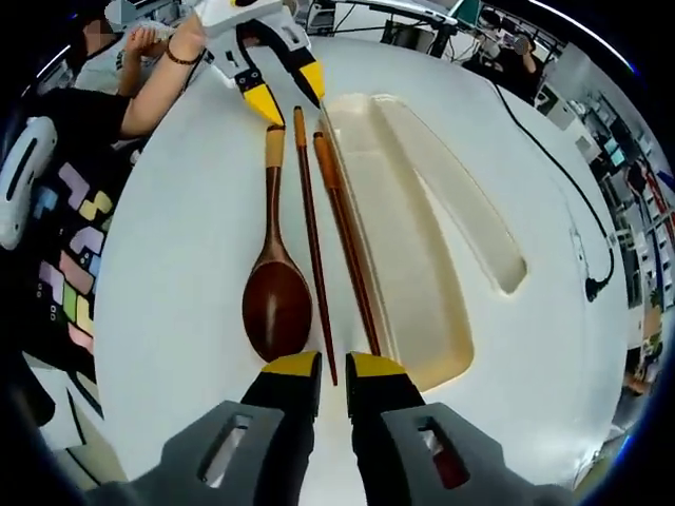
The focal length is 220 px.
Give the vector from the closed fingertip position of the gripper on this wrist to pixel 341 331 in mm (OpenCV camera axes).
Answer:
(-7, -8, -1)

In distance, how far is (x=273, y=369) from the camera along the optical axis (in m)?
0.08

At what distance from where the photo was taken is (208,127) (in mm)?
177

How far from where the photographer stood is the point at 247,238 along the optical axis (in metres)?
0.14

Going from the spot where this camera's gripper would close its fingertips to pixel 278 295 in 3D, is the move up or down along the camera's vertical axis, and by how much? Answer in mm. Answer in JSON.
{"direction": "up", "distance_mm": 33}

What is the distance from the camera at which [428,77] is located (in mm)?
259

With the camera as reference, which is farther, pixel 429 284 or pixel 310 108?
pixel 310 108

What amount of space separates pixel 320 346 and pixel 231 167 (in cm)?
15.1

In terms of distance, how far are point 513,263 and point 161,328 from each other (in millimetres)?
285

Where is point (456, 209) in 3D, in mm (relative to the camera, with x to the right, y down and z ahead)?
(101, -36, 163)

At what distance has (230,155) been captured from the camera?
16.4cm

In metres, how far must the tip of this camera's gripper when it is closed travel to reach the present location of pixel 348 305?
0.02

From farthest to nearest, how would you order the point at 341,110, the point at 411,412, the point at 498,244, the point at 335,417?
the point at 341,110, the point at 498,244, the point at 335,417, the point at 411,412

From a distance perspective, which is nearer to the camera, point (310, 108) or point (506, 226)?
point (506, 226)

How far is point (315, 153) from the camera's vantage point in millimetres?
168

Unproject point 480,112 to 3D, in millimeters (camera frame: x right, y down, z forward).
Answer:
(228, -218, 240)

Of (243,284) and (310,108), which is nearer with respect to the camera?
(243,284)

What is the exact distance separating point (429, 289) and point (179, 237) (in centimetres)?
18.1

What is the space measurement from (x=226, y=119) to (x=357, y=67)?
20.4cm

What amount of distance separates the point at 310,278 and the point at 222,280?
2.28 inches

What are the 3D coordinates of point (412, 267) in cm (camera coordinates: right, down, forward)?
(5.2, 1.0, 14.1)

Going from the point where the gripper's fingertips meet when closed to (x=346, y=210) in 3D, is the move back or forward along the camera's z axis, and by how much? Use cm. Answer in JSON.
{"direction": "forward", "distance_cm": 2.0}

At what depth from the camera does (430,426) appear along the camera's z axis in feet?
0.15

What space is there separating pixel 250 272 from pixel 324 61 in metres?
0.32

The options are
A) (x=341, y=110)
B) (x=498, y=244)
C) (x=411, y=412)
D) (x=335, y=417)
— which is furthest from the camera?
(x=341, y=110)

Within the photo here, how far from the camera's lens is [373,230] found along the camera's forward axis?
0.15 meters

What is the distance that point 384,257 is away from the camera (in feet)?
0.47
